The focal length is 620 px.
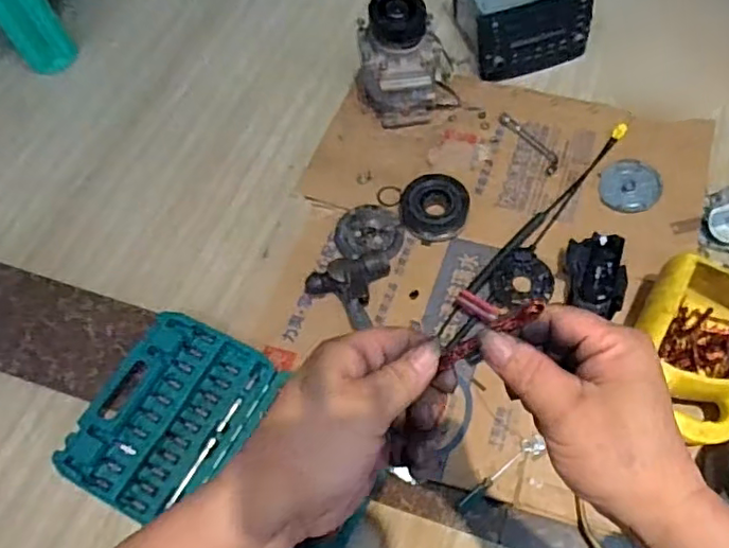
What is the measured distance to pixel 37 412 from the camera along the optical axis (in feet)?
3.041

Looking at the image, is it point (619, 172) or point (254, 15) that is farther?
point (254, 15)

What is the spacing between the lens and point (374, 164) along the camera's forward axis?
1.068 meters

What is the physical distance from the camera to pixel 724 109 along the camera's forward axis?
3.426ft

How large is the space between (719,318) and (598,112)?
0.430 metres

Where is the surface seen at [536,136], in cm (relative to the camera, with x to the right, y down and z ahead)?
(29.7, -23.4, 104.7)

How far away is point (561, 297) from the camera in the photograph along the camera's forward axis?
0.871 m

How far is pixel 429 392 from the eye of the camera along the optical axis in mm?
317

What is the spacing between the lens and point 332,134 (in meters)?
1.107

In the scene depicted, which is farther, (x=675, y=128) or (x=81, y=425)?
(x=675, y=128)

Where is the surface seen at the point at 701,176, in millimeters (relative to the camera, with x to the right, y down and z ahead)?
(542, -158, 939)

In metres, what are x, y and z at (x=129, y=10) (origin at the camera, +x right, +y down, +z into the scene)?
(-0.472, -0.541, 1.434)

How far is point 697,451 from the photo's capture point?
2.455 feet

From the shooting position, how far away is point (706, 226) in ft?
2.960

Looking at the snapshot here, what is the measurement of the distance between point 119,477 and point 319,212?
473 millimetres

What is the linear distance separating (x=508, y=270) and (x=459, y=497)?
337mm

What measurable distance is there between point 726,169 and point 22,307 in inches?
45.24

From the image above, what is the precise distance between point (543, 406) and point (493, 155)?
818mm

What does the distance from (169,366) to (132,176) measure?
0.411 metres

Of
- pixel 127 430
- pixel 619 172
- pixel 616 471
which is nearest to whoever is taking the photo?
pixel 616 471

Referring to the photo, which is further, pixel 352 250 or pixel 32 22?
pixel 32 22

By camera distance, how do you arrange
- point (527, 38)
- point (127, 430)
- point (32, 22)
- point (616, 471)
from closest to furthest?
1. point (616, 471)
2. point (127, 430)
3. point (527, 38)
4. point (32, 22)

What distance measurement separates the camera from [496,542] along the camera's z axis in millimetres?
738
